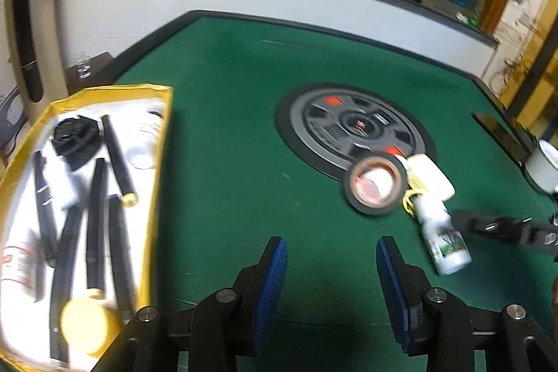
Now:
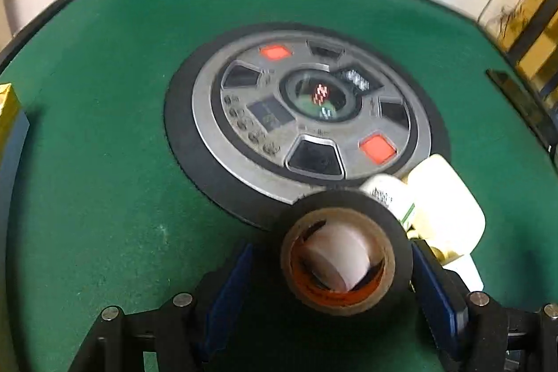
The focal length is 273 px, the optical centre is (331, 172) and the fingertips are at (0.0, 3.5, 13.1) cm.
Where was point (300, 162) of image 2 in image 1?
[353, 154]
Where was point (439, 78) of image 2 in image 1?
[435, 119]
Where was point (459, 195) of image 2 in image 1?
[436, 173]
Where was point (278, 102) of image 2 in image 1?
[339, 127]
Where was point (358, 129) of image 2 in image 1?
[382, 142]
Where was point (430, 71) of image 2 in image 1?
[429, 115]
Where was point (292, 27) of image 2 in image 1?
[340, 86]
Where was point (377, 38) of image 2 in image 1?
[394, 95]
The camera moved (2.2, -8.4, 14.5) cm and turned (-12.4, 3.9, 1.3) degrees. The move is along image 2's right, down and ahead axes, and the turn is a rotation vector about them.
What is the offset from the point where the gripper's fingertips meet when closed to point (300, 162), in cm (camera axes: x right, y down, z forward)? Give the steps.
In image 1: (353, 154)
Lens distortion: small
Corrected for the turn = (353, 154) rotated by (12.4, -3.9, -1.3) degrees = (334, 93)
Shift in y = 93 - 162 = -69 px
Pixels from centre = 93 - 172 = -79 px
Depth = (focal length * move down - pixels from centre * move ahead) / shift = (273 * (-8.4) - (-79) * 14.5) / (-69) = (-2293.2 - (-1145.5)) / (-69) = -1147.7 / (-69) = 16.6 cm
Right of the camera = (x - centre x) * depth / focal length = (300 - 331) * 16.6 / 273 = -1.9 cm
Down from the camera = (y - centre y) * depth / focal length = (162 - 172) * 16.6 / 273 = -0.6 cm
From the fingertips = (right, down, depth) - fingertips = (-1.9, -0.6, 16.6) - (0.0, 3.5, 13.1) = (-1.9, -4.1, 3.5) cm
Between the fingers? no
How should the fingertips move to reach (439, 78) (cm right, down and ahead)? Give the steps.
In image 1: (435, 119)
Lens distortion: too large to triangulate
Estimated depth ≈ 28.9 cm
Right of the camera ≈ 12.6 cm
Down from the camera ≈ -11.0 cm
From the fingertips = (right, down, depth) - fingertips = (12.6, -11.0, 28.9) - (0.0, 3.5, 13.1) = (12.6, -14.5, 15.8) cm
Between the fingers? no
